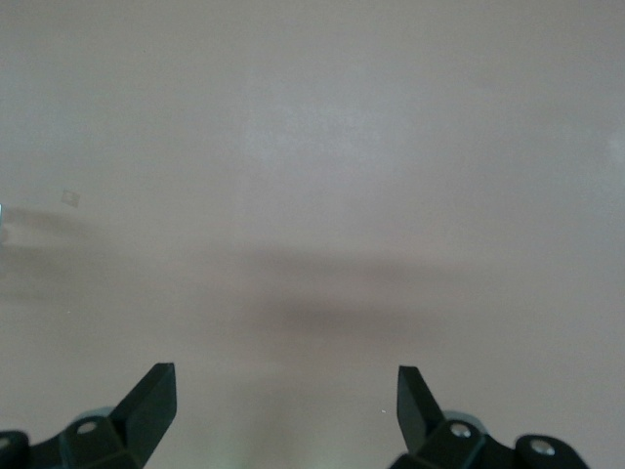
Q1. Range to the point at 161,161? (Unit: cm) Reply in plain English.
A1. From the viewpoint of this photo, the point at 161,161 is 59.9cm away.

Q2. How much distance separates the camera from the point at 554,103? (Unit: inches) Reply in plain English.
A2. Seen from the camera, the point at 554,103 lies at a depth of 22.0in.

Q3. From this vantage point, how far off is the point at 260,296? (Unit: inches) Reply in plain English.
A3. The z-distance from the camera to the point at 260,296 is 24.3in.

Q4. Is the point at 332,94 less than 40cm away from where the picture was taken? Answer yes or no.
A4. No

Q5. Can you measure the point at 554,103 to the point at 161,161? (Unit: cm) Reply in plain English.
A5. From the point at 554,103 to the point at 161,161 it is 60.8cm.

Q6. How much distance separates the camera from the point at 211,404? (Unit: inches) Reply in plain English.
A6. The point at 211,404 is at a depth of 25.3in.

